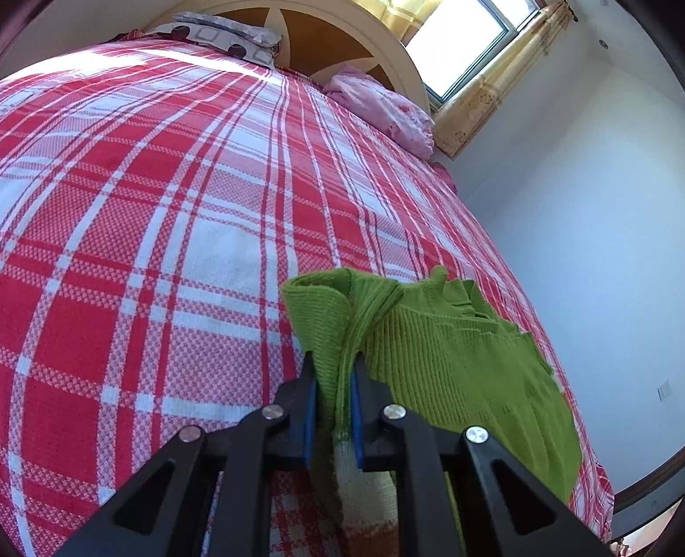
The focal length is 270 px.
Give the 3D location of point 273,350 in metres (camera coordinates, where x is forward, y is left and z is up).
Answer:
(0.119, 0.032, -0.033)

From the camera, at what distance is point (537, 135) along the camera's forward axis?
1505 mm

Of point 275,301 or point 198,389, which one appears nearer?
point 198,389

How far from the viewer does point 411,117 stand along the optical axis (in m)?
1.088

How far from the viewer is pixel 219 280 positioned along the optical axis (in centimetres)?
12.3

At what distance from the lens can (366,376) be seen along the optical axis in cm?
9.6

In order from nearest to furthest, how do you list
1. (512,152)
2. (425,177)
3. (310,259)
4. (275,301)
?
(275,301) → (310,259) → (425,177) → (512,152)

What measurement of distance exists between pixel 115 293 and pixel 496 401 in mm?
253

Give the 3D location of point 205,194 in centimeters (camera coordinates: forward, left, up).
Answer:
(15.2, 8.7, 5.5)

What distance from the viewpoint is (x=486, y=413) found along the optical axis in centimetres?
15.6

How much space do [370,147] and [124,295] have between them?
0.592m

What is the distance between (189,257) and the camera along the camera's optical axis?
118 millimetres

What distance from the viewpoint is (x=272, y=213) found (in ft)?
0.592

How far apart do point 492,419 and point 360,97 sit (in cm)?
119.4

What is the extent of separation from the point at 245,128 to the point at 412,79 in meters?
1.456

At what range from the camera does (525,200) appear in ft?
5.188

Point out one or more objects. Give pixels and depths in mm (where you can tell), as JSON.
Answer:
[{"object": "white wall", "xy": [583, 233]}, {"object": "small green knit sweater", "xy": [451, 365], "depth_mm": 164}, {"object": "headboard", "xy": [341, 37]}, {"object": "pink folded quilt", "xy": [381, 108], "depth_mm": 997}, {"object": "patterned pillow", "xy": [226, 37]}]

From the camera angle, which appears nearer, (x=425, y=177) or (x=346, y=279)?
(x=346, y=279)
